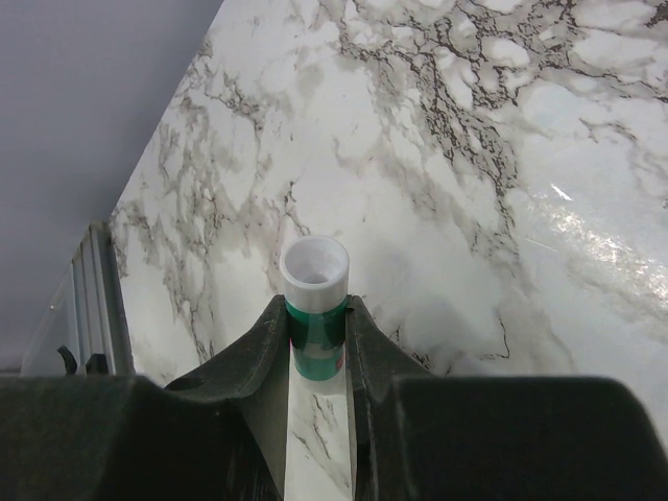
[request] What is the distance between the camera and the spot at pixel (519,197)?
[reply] 0.153 metres
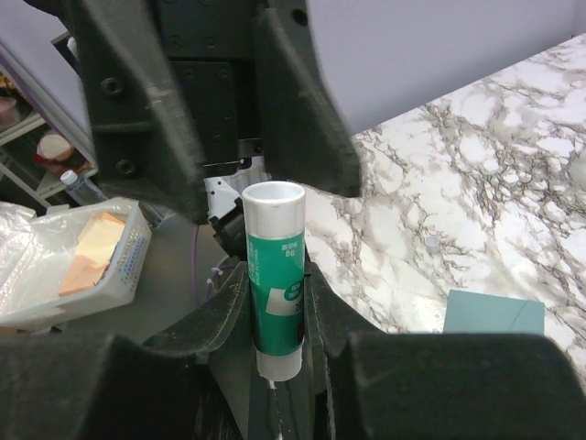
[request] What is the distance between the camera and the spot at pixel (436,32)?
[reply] 0.735 metres
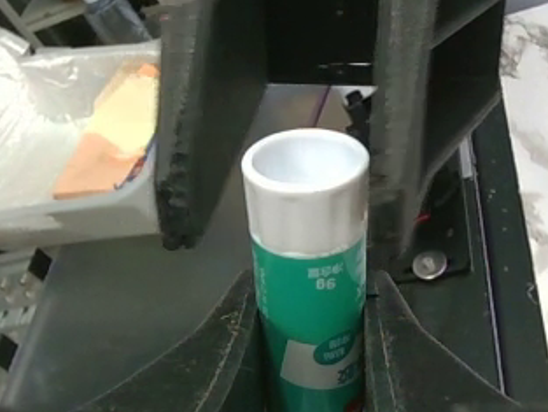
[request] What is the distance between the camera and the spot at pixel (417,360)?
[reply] 0.092 metres
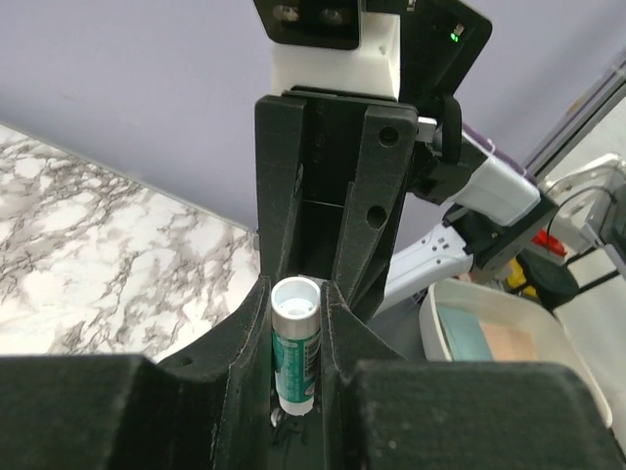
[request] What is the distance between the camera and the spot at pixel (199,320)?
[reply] 0.575 metres
